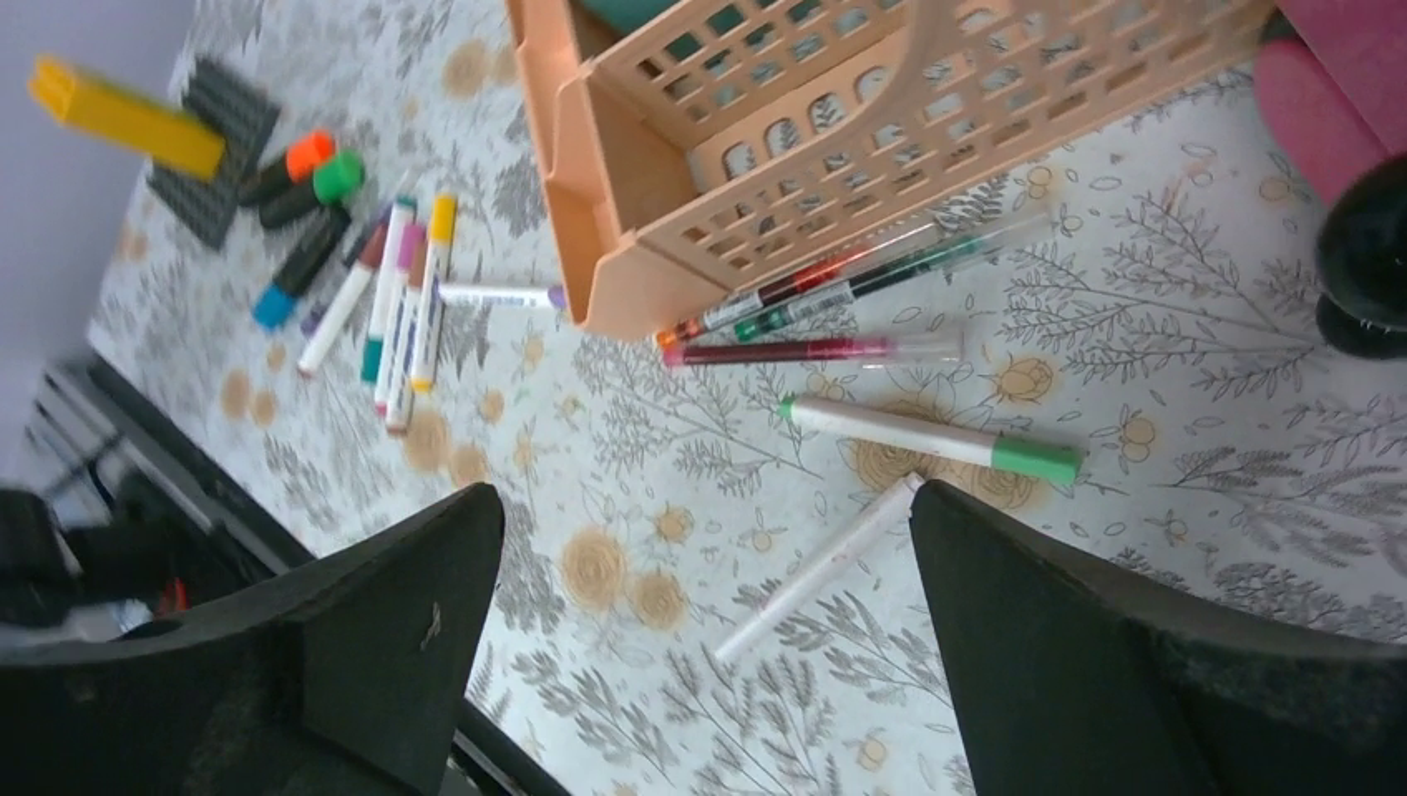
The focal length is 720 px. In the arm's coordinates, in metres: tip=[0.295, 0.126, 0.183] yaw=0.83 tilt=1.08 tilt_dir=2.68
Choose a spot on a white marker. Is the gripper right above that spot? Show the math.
White marker: pixel (886, 513)
Going straight down, the gripper lands at: (893, 500)
Gap right in the picture ≈ -0.003 m
Gap up in the picture ≈ -0.006 m
Picture right, in the arm's axes = (cos(yaw), sin(yaw)) = (cos(0.83), sin(0.83)) = (0.675, 0.738)
Picture up, in the arm's axes = (-sin(yaw), cos(yaw)) = (-0.738, 0.675)
Move = gap right * picture right + gap up * picture up = -0.003 * (0.675, 0.738) + (-0.006) * (-0.738, 0.675) = (0.002, -0.006) m
New position = tip + move = (0.295, 0.126) + (0.002, -0.006) = (0.297, 0.120) m
Length of the move = sqrt(0.002^2 + (-0.006)^2) = 0.006 m
Lined up (within 0.02 m)? 0.006 < 0.02, so yes
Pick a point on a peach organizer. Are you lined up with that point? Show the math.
Peach organizer: pixel (754, 131)
Going straight down, the gripper lands at: (893, 500)
Gap right in the picture ≈ -0.061 m
Gap up in the picture ≈ 0.178 m
Picture right, in the arm's axes = (cos(yaw), sin(yaw)) = (cos(0.83), sin(0.83)) = (0.675, 0.738)
Picture up, in the arm's axes = (-sin(yaw), cos(yaw)) = (-0.738, 0.675)
Move = gap right * picture right + gap up * picture up = -0.061 * (0.675, 0.738) + 0.178 * (-0.738, 0.675) = (-0.173, 0.075) m
New position = tip + move = (0.295, 0.126) + (-0.173, 0.075) = (0.122, 0.201) m
Length of the move = sqrt((-0.173)^2 + 0.075^2) = 0.189 m
Lined up (within 0.02 m)? 0.189 >= 0.02, so no
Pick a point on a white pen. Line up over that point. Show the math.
White pen: pixel (402, 211)
Going straight down, the gripper lands at: (893, 500)
Gap right in the picture ≈ -0.307 m
Gap up in the picture ≈ 0.186 m
Picture right, in the arm's axes = (cos(yaw), sin(yaw)) = (cos(0.83), sin(0.83)) = (0.675, 0.738)
Picture up, in the arm's axes = (-sin(yaw), cos(yaw)) = (-0.738, 0.675)
Move = gap right * picture right + gap up * picture up = -0.307 * (0.675, 0.738) + 0.186 * (-0.738, 0.675) = (-0.344, -0.101) m
New position = tip + move = (0.295, 0.126) + (-0.344, -0.101) = (-0.049, 0.025) m
Length of the move = sqrt((-0.344)^2 + (-0.101)^2) = 0.359 m
Already lined up (within 0.02 m)? 0.359 >= 0.02, so no
